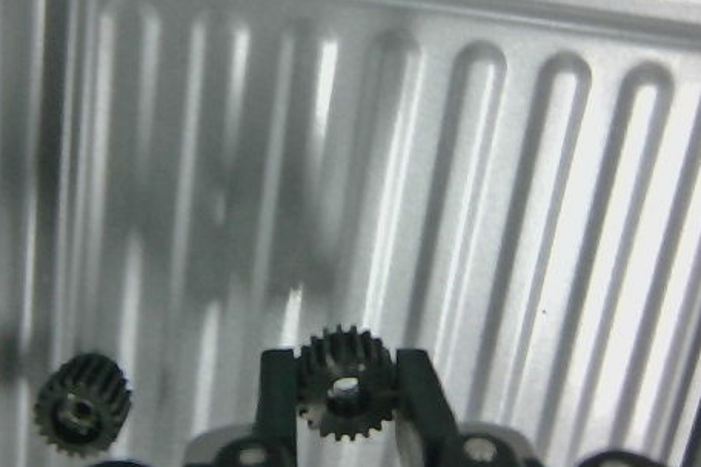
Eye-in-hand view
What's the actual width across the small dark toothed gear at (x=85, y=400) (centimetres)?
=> 2.0 cm
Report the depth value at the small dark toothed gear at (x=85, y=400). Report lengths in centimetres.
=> 16.9 cm
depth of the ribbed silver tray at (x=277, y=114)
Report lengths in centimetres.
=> 16.8 cm
